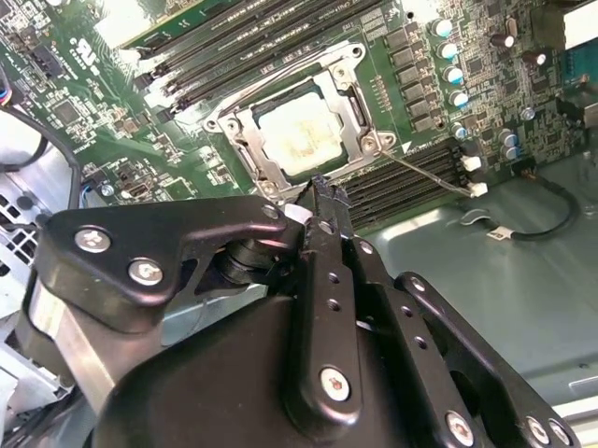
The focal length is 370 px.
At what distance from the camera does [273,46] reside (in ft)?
0.654

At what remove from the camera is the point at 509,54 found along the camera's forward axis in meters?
0.204

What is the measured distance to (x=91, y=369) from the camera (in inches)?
2.48

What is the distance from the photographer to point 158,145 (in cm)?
23.1

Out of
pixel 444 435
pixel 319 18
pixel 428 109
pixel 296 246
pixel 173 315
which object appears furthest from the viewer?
pixel 173 315

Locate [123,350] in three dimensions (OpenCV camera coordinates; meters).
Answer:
(-0.031, 0.023, 0.065)

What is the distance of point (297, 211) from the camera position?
133 millimetres

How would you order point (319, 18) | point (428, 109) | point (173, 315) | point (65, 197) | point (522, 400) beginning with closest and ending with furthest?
1. point (522, 400)
2. point (319, 18)
3. point (428, 109)
4. point (65, 197)
5. point (173, 315)

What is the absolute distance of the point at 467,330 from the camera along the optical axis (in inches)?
4.10

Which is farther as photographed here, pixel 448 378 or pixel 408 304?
pixel 408 304

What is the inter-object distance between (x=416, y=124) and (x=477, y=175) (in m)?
0.050

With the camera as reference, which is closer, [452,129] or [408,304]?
[408,304]

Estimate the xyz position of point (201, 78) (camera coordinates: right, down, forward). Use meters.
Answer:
(-0.054, -0.081, 0.208)

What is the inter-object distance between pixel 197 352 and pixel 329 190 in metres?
0.104

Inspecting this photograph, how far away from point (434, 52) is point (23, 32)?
8.69 inches

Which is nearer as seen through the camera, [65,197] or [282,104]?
[282,104]

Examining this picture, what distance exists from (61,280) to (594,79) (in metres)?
0.262

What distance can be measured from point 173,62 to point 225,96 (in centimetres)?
3.3

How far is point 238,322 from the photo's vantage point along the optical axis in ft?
0.243

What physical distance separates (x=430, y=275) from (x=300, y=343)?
0.172 metres

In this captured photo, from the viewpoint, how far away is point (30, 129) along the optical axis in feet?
0.770

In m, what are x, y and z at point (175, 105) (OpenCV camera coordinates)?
(-0.071, -0.068, 0.214)

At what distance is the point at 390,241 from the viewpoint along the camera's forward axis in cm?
26.2
